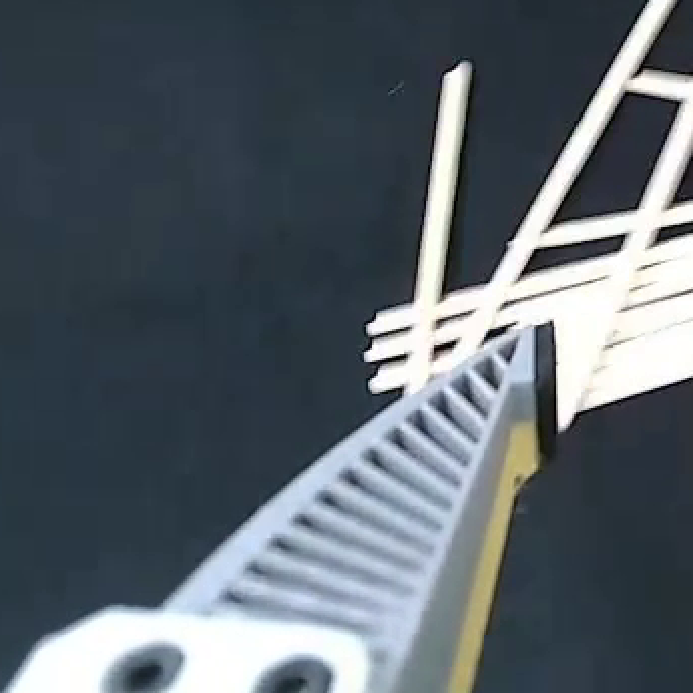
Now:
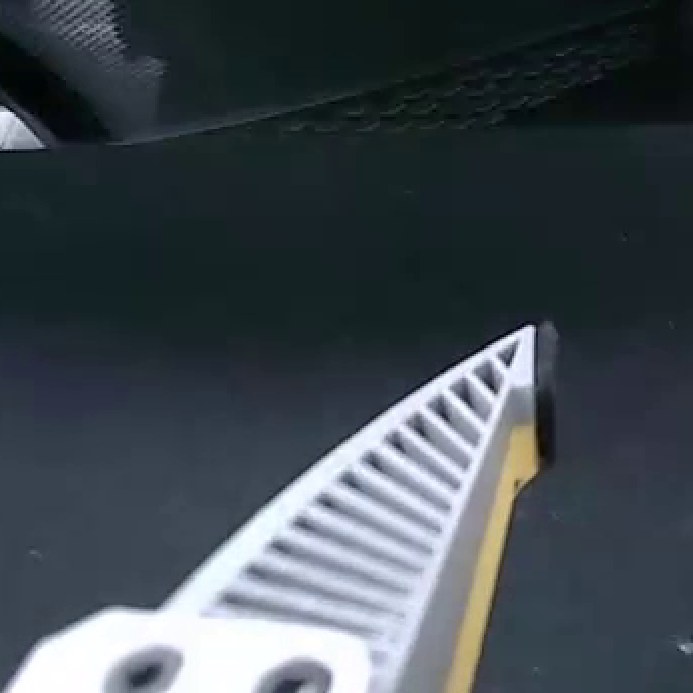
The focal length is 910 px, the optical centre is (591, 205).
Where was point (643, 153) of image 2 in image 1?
out of view
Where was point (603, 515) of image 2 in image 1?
out of view
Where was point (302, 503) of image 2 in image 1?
on the gripper
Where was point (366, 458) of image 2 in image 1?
on the gripper
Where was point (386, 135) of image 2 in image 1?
out of view
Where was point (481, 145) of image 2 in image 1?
out of view
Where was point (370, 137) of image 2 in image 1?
out of view
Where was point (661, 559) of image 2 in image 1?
out of view
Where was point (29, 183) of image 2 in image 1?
out of view
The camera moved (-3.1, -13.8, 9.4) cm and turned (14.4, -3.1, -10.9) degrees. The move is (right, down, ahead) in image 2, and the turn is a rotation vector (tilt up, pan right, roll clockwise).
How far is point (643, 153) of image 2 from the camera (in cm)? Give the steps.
In image 1: out of view, so can't triangulate
Depth by eye ≈ 34.5 cm
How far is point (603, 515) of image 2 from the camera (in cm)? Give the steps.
In image 1: out of view, so can't triangulate
Depth by eye ≈ 27.6 cm
